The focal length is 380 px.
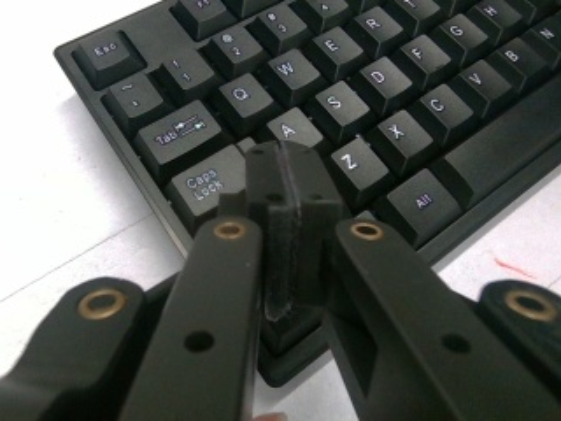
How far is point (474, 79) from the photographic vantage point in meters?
0.131

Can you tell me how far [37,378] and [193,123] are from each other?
82 millimetres

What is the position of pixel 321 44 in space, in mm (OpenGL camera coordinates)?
(14, 56, -129)

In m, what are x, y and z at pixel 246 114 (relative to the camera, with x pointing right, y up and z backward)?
(-0.011, 0.029, -0.115)

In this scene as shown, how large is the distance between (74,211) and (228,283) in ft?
0.273

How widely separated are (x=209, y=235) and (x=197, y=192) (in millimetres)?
34

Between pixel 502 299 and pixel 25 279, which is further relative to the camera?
pixel 25 279

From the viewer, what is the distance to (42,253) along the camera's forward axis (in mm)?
112

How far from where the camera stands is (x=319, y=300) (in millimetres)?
84

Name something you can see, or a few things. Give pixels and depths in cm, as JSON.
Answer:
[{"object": "key", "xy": [288, 132], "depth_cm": 11.5}]

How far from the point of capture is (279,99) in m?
0.124

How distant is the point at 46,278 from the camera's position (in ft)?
0.360

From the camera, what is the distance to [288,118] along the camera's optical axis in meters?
0.117

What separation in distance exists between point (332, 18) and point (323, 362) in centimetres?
11.4

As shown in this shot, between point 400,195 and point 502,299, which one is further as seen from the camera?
point 400,195

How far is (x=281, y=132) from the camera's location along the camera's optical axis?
11.5cm

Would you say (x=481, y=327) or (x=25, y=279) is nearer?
(x=481, y=327)

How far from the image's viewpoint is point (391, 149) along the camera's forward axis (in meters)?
0.118
